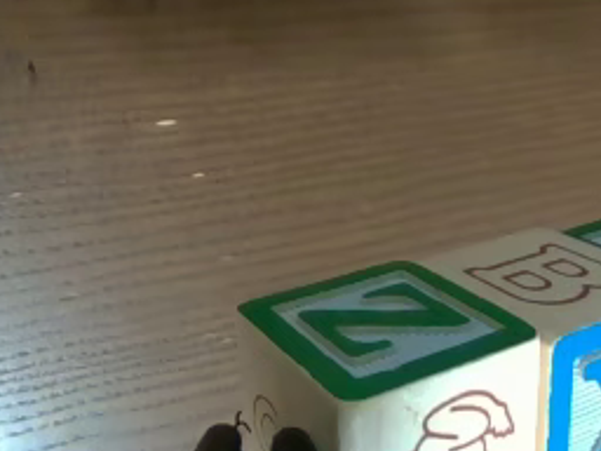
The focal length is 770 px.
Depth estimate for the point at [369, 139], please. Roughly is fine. 24 centimeters.
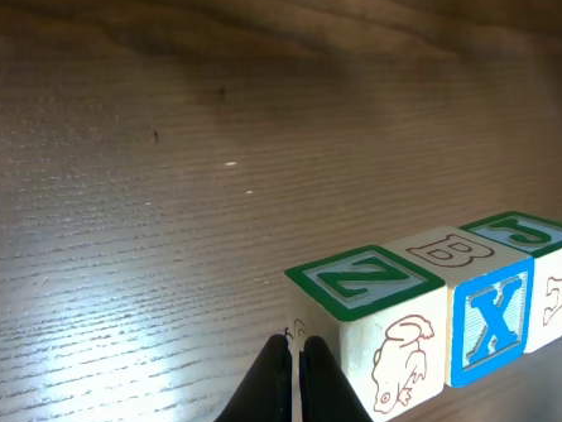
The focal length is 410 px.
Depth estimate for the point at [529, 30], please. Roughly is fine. 28 centimeters.
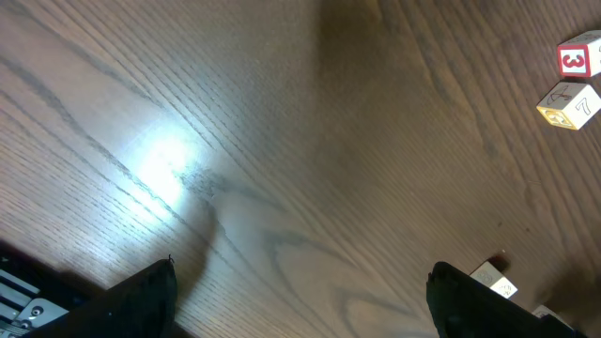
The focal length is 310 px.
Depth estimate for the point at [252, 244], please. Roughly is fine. 31 centimeters.
